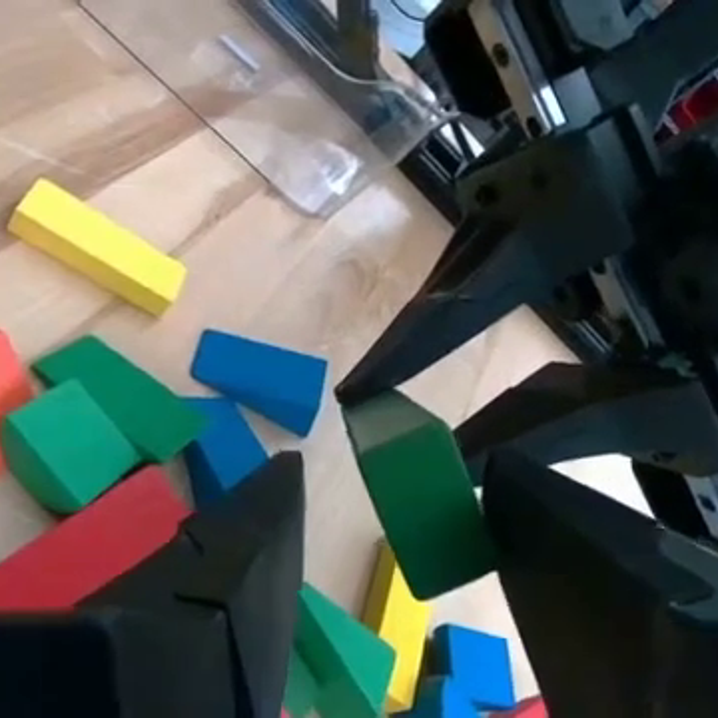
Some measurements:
The blue rectangular block @ (264, 375) has a width of 30 millimeters.
The direct distance between the blue rectangular block @ (264, 375) and the blue square block @ (224, 455) works out to 54 millimeters.
The longest measurement of the blue rectangular block @ (264, 375) is around 61 millimeters.
Depth-wise, of the blue square block @ (224, 455) and the red block @ (122, 527), the nearer is the red block.
